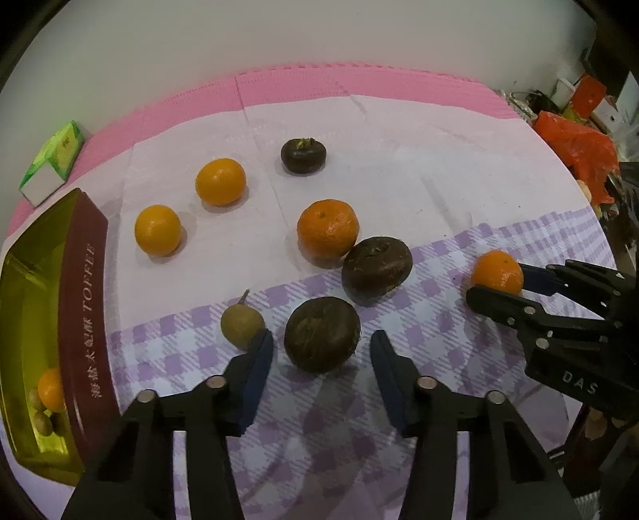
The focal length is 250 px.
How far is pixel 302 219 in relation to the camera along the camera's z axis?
148mm

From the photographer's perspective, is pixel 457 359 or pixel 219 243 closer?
pixel 457 359

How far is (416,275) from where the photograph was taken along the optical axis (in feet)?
0.534

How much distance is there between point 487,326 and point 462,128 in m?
0.288

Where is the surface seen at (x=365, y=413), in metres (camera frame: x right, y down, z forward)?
(0.026, 0.082, 0.122)

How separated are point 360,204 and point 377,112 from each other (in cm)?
16.7

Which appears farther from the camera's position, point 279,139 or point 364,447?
point 279,139

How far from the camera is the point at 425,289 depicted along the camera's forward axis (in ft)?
0.520

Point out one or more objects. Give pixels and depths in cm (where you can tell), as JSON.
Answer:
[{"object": "pink mat", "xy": [359, 81], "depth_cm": 30.0}, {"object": "small dark fruit", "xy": [303, 156], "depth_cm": 18.3}, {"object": "dark brown fruit", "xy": [321, 334], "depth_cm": 11.3}, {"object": "small olive fruit", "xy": [241, 326], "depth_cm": 12.1}, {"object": "gold toffee tin", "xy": [83, 320]}]

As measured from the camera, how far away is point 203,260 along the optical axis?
157 millimetres

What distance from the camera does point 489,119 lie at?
12.24 inches

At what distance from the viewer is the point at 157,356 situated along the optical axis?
126 millimetres

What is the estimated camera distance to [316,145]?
0.187 metres

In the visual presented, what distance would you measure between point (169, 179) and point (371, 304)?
20.9 centimetres

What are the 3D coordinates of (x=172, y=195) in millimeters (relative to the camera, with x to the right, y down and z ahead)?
(-131, -67, 181)

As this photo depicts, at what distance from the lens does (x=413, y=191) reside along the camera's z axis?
19.7 centimetres

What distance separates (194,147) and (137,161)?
7.8 centimetres

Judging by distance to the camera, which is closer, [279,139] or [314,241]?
[314,241]
